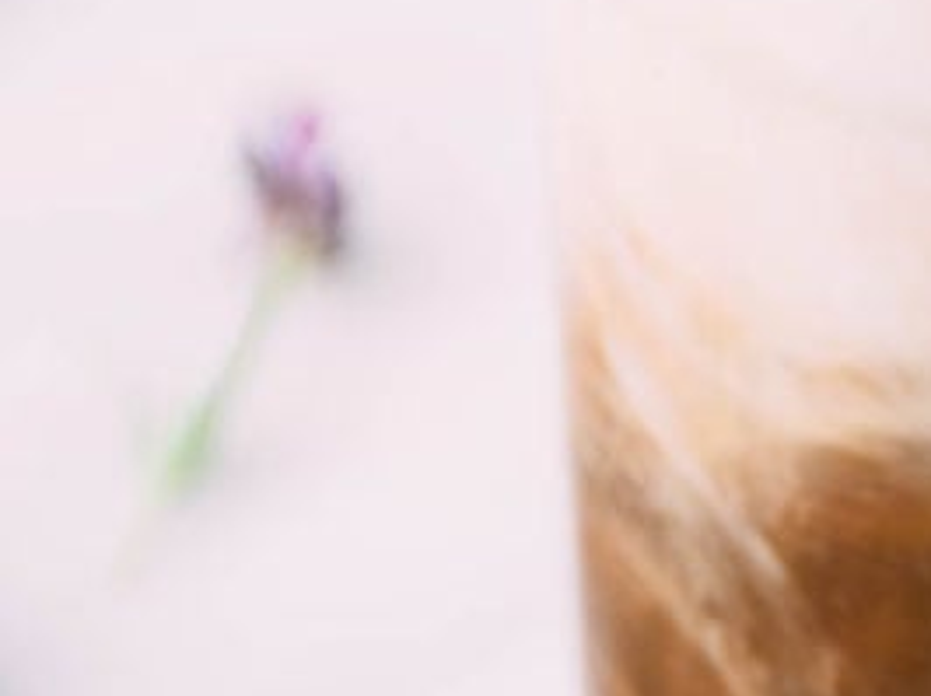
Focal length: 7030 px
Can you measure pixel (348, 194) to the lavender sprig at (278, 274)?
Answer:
~1.0 cm
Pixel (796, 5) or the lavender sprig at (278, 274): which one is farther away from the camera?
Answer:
The lavender sprig at (278, 274)
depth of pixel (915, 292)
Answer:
~37.4 cm
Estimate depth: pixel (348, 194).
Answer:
~50.9 cm
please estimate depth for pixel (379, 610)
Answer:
~47.6 cm
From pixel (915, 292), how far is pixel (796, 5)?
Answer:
~1.7 cm
